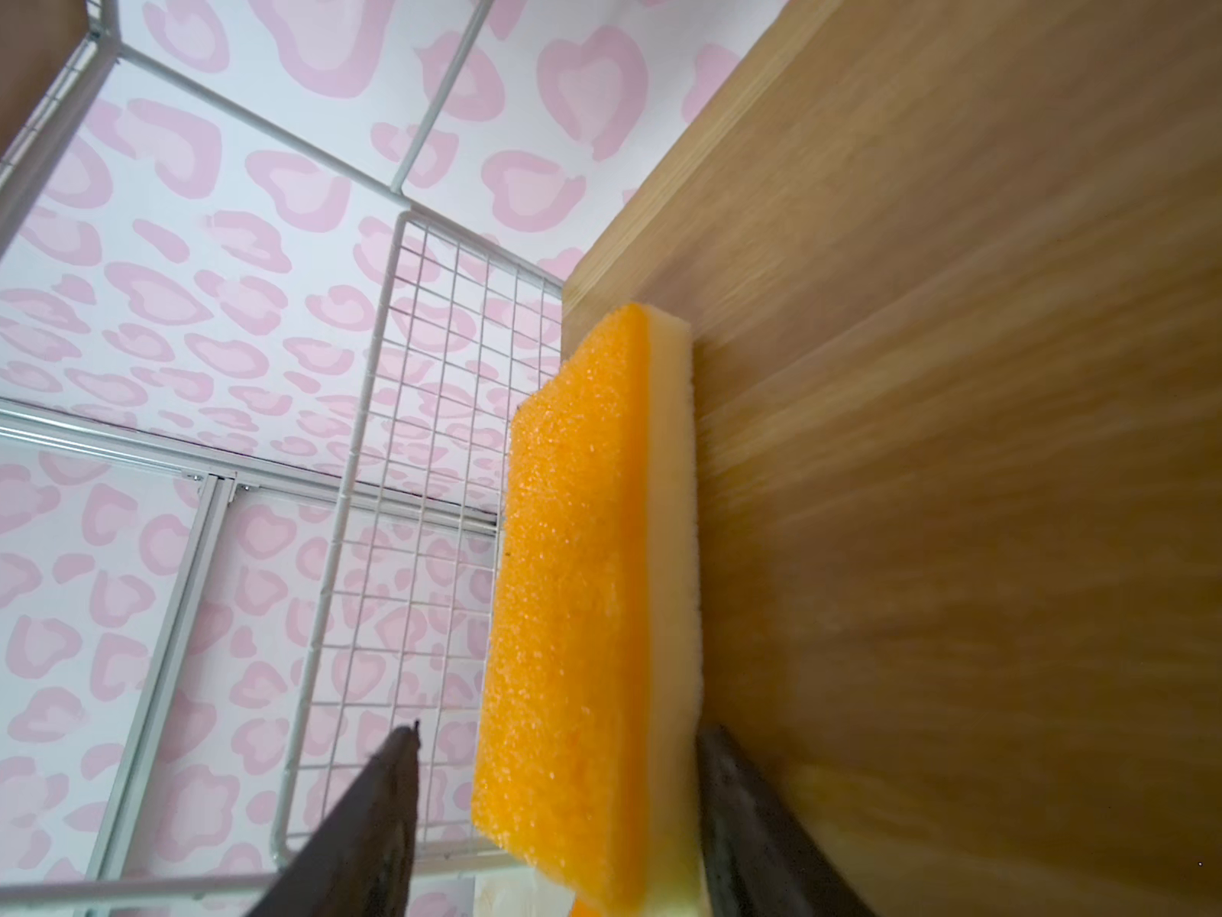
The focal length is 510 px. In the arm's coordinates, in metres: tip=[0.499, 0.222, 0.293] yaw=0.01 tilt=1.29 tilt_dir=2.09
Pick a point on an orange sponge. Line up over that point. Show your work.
Orange sponge: pixel (569, 594)
Going straight down, the gripper lands at: (594, 755)
Error right in the picture: about -0.010 m
Error up in the picture: about 0.032 m
Picture right, in the arm's axes = (cos(yaw), sin(yaw)) = (cos(0.01), sin(0.01)) = (1.000, 0.010)
Picture up, in the arm's axes = (-sin(yaw), cos(yaw)) = (-0.010, 1.000)
Move = error right * picture right + error up * picture up = -0.010 * (1.000, 0.010) + 0.032 * (-0.010, 1.000) = (-0.010, 0.032) m
Goal = tip + move = (0.499, 0.222) + (-0.010, 0.032) = (0.489, 0.254) m
Length of the move = sqrt((-0.010)^2 + 0.032^2) = 0.034 m
Lined up before the move (within 0.02 m)? 0.034 >= 0.02, so no
